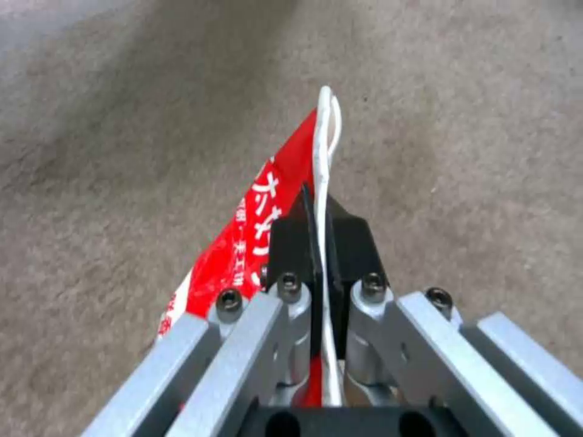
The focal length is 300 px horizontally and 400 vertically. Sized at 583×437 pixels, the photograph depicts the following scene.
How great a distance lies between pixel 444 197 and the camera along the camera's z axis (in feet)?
0.596

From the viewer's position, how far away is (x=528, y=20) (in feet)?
0.941

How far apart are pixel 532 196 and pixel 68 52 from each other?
15.16 inches

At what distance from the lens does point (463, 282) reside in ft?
0.506

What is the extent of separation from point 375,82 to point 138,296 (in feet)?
0.679

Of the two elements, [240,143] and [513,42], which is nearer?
[240,143]

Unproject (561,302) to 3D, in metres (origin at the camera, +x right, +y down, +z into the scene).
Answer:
(0.137, 0.032, 0.148)

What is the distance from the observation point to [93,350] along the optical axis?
139mm

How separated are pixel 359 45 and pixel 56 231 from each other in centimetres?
25.7

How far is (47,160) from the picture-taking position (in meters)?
0.202

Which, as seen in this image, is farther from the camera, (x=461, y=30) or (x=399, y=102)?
(x=461, y=30)

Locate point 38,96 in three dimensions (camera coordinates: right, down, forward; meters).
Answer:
(-0.209, -0.075, 0.238)

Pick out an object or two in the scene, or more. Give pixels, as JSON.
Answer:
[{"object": "wrapper", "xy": [266, 224]}]

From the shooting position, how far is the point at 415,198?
0.597ft

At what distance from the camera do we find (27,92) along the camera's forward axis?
9.49 inches

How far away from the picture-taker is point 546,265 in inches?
6.22

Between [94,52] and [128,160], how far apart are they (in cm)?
13.2

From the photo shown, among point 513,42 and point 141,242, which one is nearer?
point 141,242
